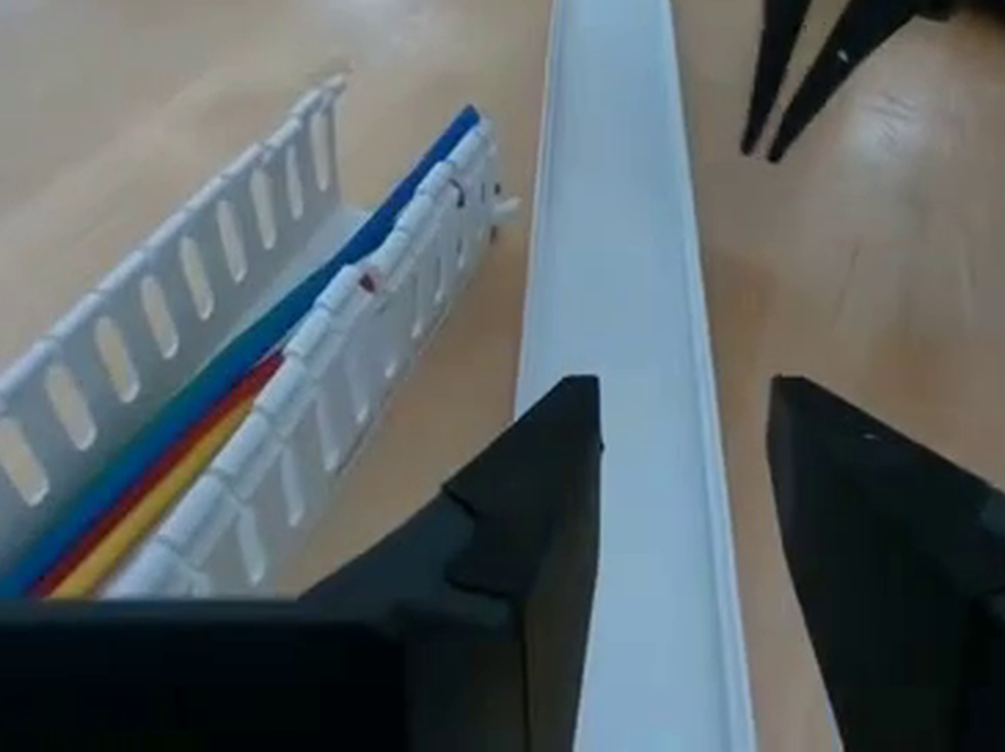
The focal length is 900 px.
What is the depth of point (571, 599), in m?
0.080
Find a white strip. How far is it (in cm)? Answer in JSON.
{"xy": [615, 279], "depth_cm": 26.7}
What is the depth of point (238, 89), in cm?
31.3
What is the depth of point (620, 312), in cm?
25.8
